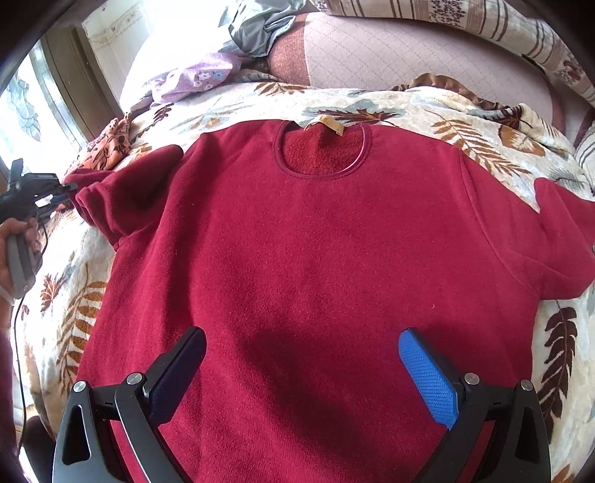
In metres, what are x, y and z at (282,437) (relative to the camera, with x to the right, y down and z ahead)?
(-0.008, 0.088, 0.093)

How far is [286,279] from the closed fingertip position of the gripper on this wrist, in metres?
0.03

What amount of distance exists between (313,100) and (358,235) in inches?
11.59

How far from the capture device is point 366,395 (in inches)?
4.10

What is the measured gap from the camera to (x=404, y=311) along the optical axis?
0.13m

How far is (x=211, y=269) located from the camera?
0.521 ft

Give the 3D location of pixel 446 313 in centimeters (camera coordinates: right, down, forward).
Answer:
(9.2, 3.0, 11.9)

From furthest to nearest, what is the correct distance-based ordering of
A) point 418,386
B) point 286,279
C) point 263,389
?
point 286,279 > point 263,389 > point 418,386

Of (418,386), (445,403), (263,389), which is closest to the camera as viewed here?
(445,403)

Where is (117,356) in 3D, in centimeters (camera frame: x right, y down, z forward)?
(-14.1, 7.2, 12.6)

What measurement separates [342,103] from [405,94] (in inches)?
5.46

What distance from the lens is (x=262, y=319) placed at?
0.14 meters

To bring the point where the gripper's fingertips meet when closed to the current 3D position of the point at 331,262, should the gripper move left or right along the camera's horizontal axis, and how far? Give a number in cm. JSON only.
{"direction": "right", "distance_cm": 2.0}

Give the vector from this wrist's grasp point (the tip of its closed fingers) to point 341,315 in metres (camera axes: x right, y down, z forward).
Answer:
(0.024, -0.006, 0.002)

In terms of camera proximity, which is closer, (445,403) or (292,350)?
(445,403)

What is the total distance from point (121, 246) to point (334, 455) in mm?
243

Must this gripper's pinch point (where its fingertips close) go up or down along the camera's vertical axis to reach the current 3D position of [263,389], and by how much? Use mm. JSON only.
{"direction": "down", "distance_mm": 32}

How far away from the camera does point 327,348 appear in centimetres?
12.2

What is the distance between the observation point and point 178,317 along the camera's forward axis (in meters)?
0.14

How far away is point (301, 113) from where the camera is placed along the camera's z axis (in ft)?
0.96

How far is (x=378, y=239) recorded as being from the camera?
15.5 centimetres

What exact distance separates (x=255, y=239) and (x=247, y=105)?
32.6 centimetres

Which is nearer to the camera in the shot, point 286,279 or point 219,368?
point 219,368

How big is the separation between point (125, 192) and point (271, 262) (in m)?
0.17

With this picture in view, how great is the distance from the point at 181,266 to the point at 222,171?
117 millimetres

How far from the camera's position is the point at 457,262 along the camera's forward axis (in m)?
0.14

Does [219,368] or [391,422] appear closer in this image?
[391,422]
